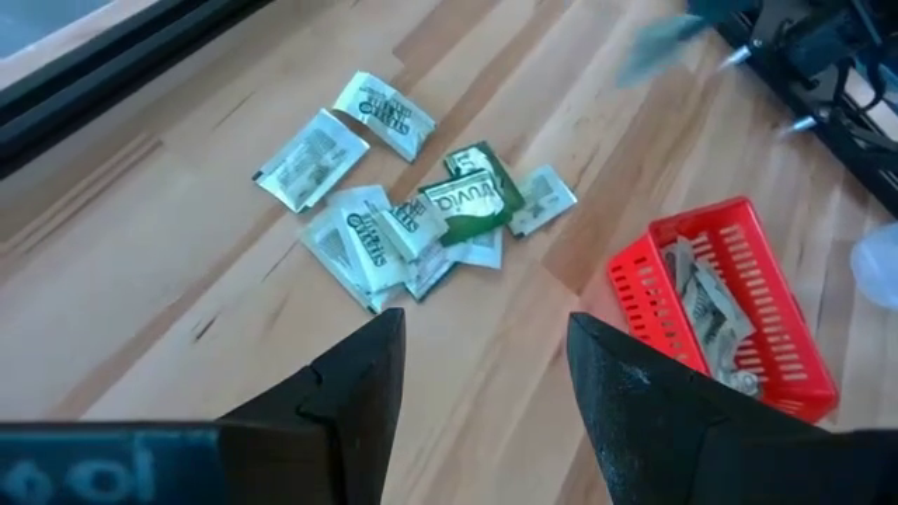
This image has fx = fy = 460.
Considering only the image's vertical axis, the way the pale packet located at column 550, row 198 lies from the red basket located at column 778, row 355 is up.
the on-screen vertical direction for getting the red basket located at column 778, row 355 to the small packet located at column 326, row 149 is up
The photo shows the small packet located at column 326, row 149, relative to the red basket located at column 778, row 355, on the left.
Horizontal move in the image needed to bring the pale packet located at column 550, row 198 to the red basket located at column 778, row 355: right.
